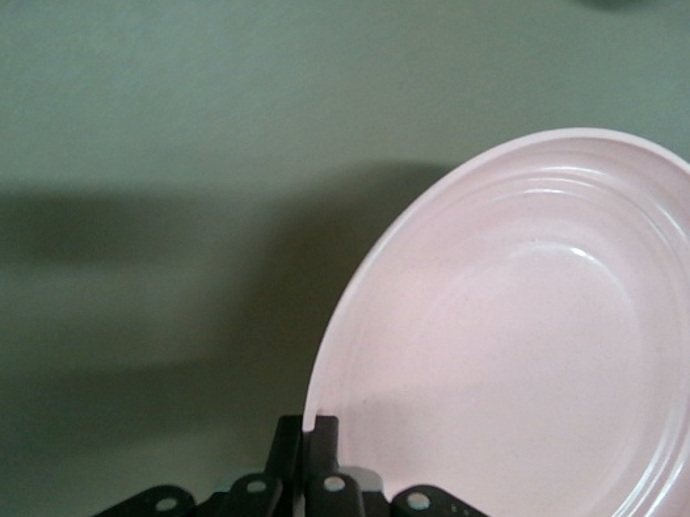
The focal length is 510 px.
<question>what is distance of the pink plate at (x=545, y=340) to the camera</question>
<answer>7.2 inches.</answer>
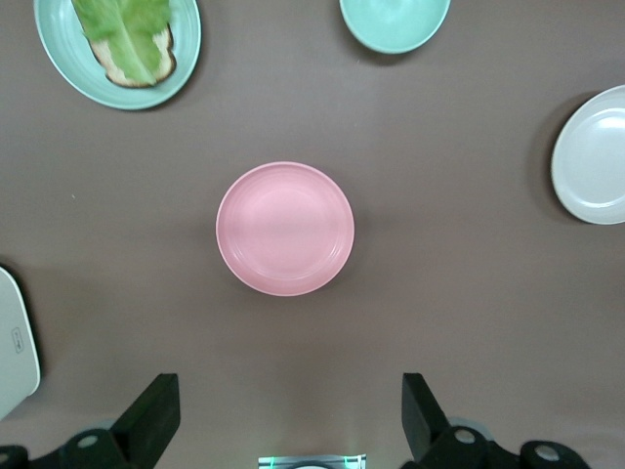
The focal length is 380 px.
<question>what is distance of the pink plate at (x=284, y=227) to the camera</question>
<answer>22.3 inches.</answer>
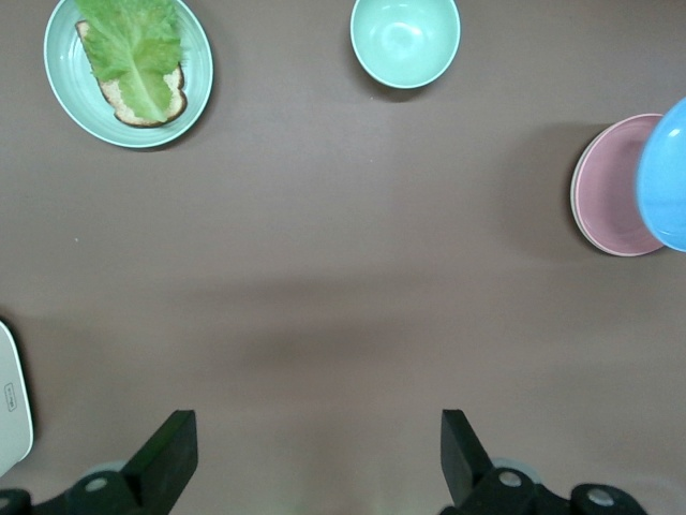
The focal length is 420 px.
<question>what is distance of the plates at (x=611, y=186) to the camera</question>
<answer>23.5 inches.</answer>
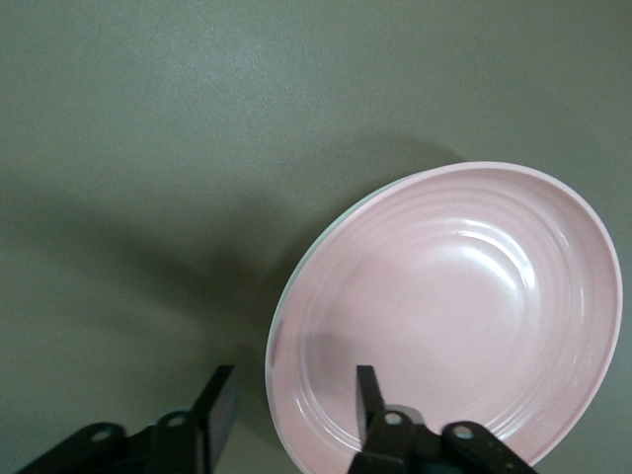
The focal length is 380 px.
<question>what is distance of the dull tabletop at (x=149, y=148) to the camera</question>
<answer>6.8 inches.</answer>
